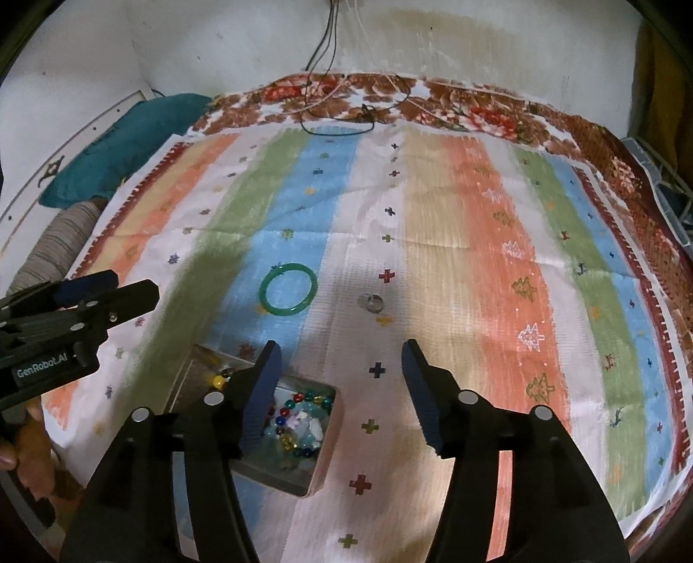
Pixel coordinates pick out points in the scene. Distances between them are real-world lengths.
(1) How far off is the spot at pixel x=296, y=221 from the spot at pixel x=308, y=159?
Solution: The 3D distance between the spot at pixel x=308, y=159 and the spot at pixel x=296, y=221 comes to 19.5 cm.
(2) Is the spot at pixel x=245, y=343 farther from the camera than the spot at pixel x=359, y=259?
Solution: No
(3) How far away does the spot at pixel x=308, y=159 sit from the point where this was shot?
Solution: The spot at pixel x=308, y=159 lies at roughly 49.7 cm from the camera.
